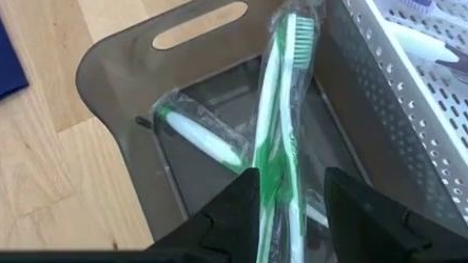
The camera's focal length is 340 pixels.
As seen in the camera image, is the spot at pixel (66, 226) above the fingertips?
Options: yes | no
no
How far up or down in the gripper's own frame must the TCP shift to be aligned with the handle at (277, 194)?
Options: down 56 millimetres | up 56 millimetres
down 56 millimetres
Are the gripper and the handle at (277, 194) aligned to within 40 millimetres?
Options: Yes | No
No
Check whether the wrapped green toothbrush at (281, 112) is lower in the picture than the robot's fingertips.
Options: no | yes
no
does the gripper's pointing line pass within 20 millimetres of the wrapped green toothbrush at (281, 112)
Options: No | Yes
Yes
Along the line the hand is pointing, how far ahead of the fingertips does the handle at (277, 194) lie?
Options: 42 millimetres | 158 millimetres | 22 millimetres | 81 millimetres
81 millimetres
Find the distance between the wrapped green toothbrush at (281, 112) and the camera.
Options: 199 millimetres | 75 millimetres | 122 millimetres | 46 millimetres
199 millimetres
